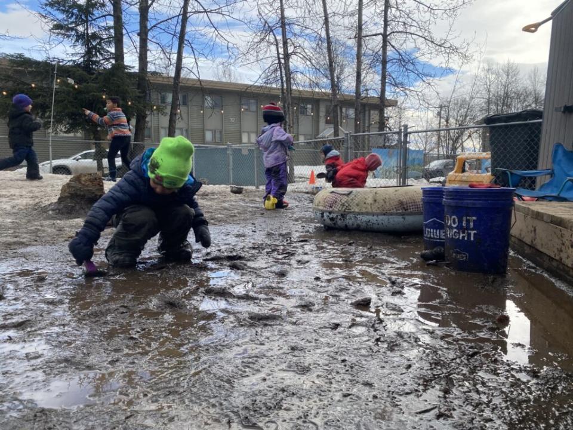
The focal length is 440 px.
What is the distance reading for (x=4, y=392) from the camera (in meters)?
1.81

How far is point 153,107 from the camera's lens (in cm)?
1727

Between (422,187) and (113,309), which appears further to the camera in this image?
(422,187)

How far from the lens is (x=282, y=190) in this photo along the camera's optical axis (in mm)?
8266

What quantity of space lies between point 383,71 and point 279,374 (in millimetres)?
17125

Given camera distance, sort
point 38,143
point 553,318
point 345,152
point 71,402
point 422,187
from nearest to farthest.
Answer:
1. point 71,402
2. point 553,318
3. point 422,187
4. point 345,152
5. point 38,143

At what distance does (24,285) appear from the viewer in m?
3.36

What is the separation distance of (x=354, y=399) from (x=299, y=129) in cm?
3808

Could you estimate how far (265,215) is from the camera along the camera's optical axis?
24.7ft

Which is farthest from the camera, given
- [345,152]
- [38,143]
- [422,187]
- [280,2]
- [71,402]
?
[38,143]

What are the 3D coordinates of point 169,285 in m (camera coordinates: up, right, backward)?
(-0.54, -0.90, -3.38)

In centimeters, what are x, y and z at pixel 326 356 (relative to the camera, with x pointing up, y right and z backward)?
(-68, 19, -213)

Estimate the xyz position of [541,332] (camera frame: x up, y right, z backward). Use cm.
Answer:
(-66, 143, -248)

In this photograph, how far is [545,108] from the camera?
7.45m

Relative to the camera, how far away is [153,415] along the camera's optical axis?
1639mm

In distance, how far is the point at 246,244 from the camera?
5.08 metres

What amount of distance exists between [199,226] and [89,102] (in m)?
13.6

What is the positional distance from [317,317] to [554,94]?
22.1 ft

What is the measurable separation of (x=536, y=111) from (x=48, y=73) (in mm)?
16084

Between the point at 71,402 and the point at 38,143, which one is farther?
the point at 38,143

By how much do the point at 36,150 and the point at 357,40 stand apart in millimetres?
14938

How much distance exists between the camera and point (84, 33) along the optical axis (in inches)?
645
